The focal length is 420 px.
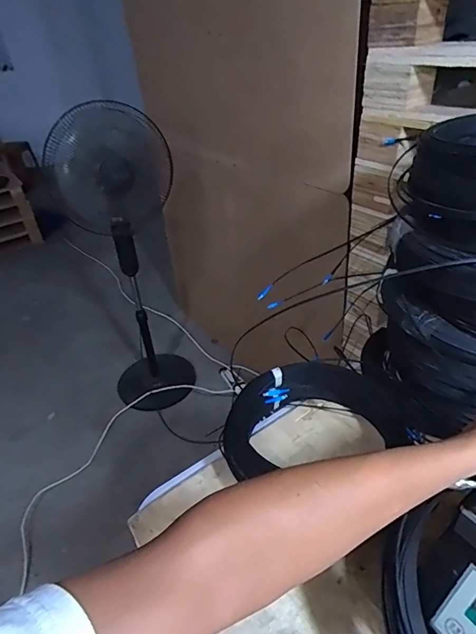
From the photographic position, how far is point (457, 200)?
686mm

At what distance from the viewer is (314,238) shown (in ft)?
4.850

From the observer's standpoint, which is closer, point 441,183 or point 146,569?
point 146,569

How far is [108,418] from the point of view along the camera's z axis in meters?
1.976

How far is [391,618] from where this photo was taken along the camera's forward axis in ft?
1.385

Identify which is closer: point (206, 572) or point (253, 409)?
point (206, 572)

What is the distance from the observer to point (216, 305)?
6.777 feet

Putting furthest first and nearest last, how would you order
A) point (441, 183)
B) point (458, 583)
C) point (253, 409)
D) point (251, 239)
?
1. point (251, 239)
2. point (253, 409)
3. point (441, 183)
4. point (458, 583)

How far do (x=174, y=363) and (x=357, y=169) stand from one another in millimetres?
1320

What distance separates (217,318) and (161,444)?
67.0cm

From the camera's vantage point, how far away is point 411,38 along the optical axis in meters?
0.895

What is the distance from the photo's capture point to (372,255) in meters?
1.199

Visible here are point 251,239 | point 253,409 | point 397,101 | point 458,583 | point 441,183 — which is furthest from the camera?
point 251,239

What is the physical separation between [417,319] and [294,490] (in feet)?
1.573

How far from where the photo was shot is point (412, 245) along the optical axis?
69.7cm

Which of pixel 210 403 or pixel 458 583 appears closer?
pixel 458 583

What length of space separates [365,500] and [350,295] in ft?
3.424

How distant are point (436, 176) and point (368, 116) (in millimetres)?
437

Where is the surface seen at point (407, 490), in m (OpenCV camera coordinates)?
(0.128, 0.132, 0.318)

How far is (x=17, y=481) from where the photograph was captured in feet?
6.173

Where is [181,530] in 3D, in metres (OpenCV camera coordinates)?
(-0.037, 0.138, 0.271)

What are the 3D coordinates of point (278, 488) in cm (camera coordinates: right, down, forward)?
(2.8, 12.0, 29.3)

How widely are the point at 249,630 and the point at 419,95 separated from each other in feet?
3.543
